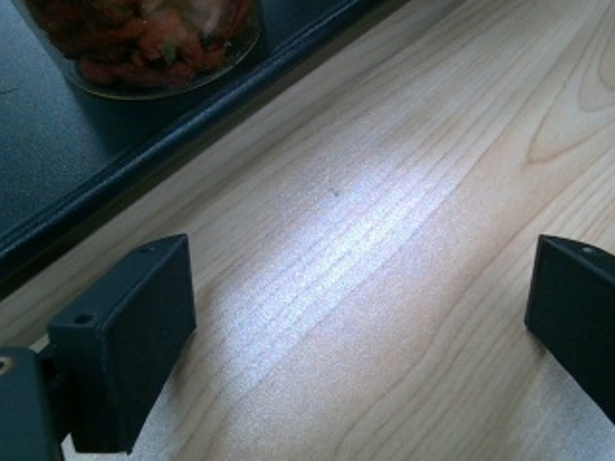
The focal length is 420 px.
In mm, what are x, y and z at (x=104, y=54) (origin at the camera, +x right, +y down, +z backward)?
(-52, -45, -109)

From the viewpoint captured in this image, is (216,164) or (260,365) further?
(216,164)

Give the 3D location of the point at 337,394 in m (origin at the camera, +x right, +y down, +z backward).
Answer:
(0.007, 0.037, -0.093)

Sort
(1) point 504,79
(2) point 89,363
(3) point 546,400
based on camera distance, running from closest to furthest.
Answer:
(2) point 89,363
(3) point 546,400
(1) point 504,79

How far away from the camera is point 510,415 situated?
0.09 metres

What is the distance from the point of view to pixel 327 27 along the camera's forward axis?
0.408 feet

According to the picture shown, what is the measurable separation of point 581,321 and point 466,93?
0.290 feet

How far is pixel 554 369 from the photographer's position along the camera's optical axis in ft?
0.30

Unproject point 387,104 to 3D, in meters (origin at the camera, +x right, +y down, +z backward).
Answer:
(0.026, -0.041, -0.133)

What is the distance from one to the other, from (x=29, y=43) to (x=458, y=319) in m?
0.16

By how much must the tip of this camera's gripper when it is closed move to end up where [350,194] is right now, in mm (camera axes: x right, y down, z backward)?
(-2, -18, -4)

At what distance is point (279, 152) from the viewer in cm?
12.5

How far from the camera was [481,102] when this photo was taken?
0.13 meters

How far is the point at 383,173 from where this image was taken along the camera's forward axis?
121 millimetres

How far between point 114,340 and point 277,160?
75 mm

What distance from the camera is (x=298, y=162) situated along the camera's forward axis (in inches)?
4.86

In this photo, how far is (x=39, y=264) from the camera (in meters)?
0.11

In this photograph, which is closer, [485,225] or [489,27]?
[485,225]

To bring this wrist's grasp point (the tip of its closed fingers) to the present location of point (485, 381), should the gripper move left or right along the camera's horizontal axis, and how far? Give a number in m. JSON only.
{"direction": "right", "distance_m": 0.026}

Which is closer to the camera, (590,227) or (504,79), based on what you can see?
(590,227)

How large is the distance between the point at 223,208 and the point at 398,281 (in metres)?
0.05

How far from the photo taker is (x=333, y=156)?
12.4cm

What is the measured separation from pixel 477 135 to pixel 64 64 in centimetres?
12.1

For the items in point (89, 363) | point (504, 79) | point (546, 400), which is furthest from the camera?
point (504, 79)

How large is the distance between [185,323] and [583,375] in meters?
0.08

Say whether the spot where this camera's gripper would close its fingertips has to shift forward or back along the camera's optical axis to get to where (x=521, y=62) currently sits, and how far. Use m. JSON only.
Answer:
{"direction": "forward", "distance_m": 0.028}

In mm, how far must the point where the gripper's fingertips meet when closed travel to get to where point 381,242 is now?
8
